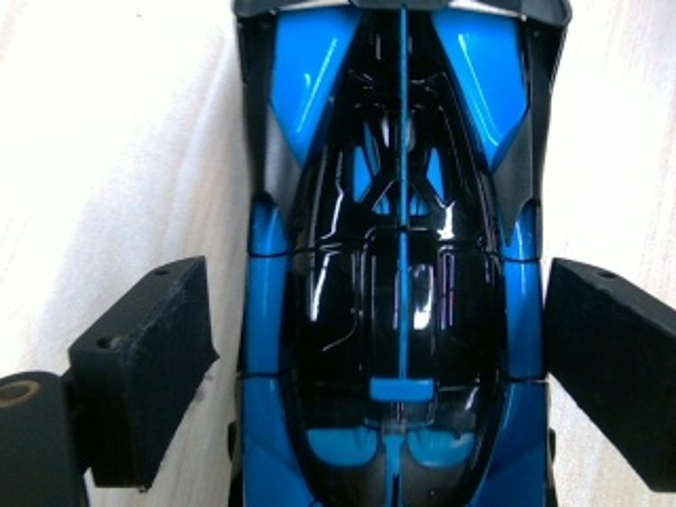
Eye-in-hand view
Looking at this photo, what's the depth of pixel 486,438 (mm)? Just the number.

80

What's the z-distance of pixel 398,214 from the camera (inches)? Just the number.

3.1

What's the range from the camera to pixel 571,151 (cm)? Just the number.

12.3

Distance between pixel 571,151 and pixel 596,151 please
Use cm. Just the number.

0.7

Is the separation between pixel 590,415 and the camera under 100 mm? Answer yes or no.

yes

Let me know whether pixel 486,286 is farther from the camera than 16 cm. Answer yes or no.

no

